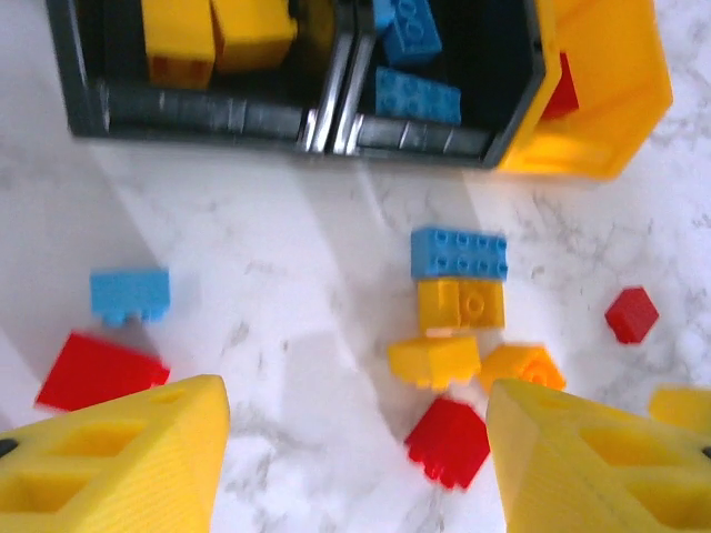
- Check which of the bins at 200,111 and pixel 574,399 is farther from the camera.
Options: the bins at 200,111 | pixel 574,399
- the bins at 200,111
- distance camera pixel 318,398
Options: 17.1 cm | 24.8 cm
- 24.8 cm
- is the camera less than 10 cm away from pixel 360,354
Options: No | Yes
- No
